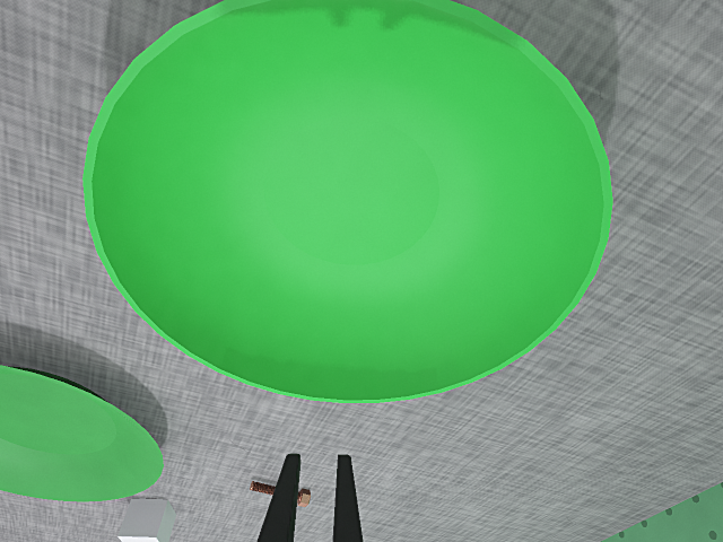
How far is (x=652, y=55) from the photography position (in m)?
0.187

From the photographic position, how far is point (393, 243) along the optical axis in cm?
24.6

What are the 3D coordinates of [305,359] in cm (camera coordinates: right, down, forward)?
(-3.0, 4.7, 26.5)

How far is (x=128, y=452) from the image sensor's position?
383mm

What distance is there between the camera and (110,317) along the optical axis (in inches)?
11.57

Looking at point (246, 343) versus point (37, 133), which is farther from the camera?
point (246, 343)

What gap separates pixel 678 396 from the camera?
0.333 meters

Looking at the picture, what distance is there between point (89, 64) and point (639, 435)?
409 mm

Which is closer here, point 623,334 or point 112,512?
point 623,334

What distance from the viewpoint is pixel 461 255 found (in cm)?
24.3

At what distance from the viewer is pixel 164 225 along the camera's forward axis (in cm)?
21.7

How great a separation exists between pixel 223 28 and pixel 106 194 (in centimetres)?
7.7

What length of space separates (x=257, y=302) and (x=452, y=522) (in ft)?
1.141

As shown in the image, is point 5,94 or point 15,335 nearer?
point 5,94

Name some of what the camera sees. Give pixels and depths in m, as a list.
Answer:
- bolt [269, 489]: 0.426 m
- plate [69, 442]: 0.386 m
- cube [147, 521]: 0.446 m
- bowl [348, 194]: 0.227 m

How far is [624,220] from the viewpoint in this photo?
238 millimetres

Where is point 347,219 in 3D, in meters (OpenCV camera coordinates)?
(-0.007, -0.024, 0.237)

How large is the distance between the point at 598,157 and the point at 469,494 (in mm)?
362
